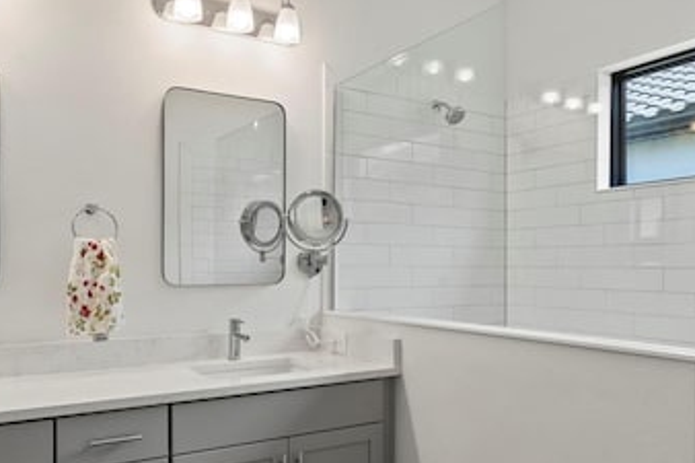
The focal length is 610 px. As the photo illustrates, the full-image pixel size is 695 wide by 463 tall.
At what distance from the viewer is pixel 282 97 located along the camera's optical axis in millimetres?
2558

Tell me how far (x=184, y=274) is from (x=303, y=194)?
1.93 ft

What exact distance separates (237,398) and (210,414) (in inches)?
3.6

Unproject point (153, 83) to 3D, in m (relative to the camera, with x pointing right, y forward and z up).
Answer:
(-0.71, 2.27, 0.53)

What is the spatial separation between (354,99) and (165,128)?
828 millimetres

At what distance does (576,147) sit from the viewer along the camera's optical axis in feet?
6.88

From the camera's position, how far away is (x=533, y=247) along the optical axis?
2281 millimetres

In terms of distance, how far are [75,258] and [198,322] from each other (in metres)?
0.52

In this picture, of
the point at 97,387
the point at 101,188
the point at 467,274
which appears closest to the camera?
the point at 97,387

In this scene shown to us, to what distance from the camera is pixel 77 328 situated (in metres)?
1.95

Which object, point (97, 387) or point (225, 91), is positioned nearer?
point (97, 387)

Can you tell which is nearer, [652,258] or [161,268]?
[652,258]

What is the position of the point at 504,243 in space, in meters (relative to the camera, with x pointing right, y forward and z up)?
(0.62, 2.43, -0.05)

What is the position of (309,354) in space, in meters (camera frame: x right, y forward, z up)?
(-0.15, 2.45, -0.50)

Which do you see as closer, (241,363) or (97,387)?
(97,387)

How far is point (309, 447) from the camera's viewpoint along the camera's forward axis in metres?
1.93

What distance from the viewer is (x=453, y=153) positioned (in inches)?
102

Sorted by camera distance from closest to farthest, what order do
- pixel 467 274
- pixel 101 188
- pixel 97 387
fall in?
pixel 97 387 < pixel 101 188 < pixel 467 274

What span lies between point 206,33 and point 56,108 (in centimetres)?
64

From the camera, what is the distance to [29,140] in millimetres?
2025

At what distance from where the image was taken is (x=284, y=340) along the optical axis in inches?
98.2

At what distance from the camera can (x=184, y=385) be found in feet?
5.79

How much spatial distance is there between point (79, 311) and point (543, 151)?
169 centimetres
